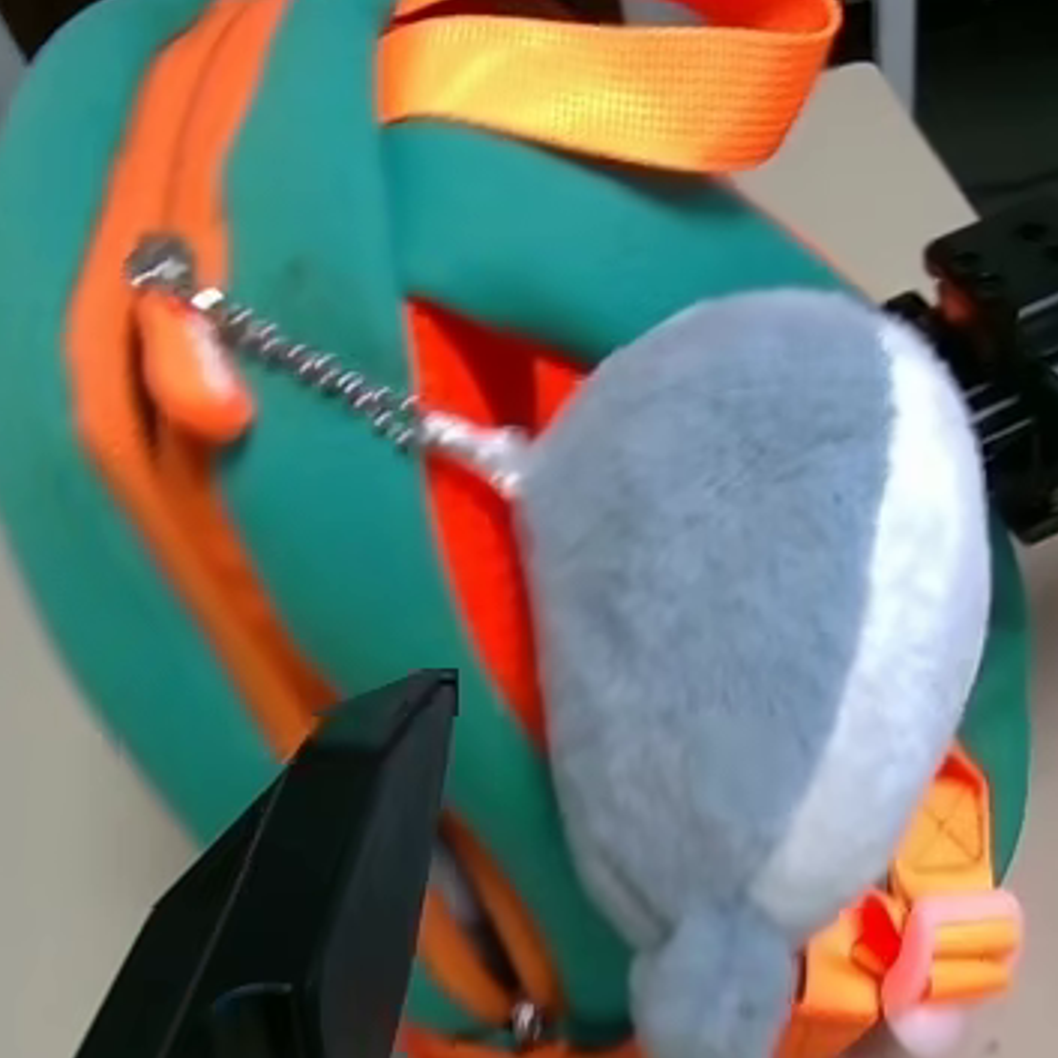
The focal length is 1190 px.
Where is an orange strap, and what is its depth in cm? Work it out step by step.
Location: (666, 97)
Endpoints: (379, 61), (822, 61)
Apparent span = 822 − 379 = 443 px
Physical span ≈ 6.8 cm
Depth = focal length × physical span ÷ apparent span = 1190 × 6.8 ÷ 443 = 18.3 cm
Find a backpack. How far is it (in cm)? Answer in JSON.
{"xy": [373, 157], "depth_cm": 16.3}
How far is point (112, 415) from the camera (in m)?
0.158
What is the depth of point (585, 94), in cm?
17.7
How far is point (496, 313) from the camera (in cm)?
17.3
